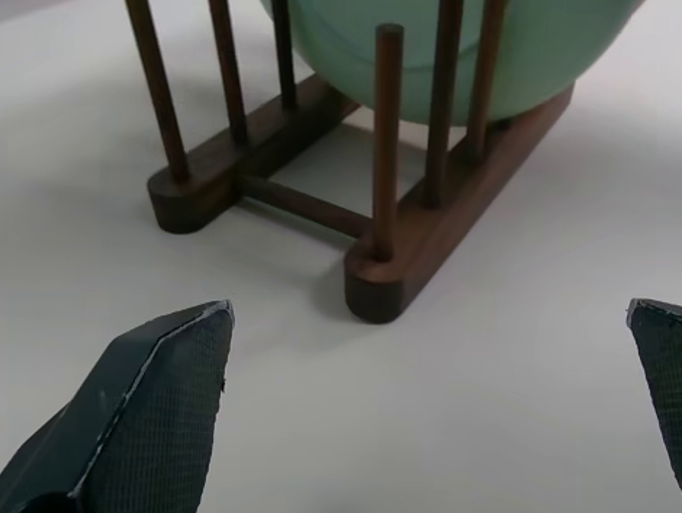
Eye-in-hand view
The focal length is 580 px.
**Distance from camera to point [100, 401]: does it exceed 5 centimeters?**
yep

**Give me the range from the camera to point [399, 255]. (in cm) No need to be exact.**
19 centimeters

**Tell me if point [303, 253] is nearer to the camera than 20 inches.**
yep

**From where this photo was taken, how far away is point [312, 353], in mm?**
182 millimeters

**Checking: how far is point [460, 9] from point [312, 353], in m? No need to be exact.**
0.11 meters

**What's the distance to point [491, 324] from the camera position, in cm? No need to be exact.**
19 centimeters

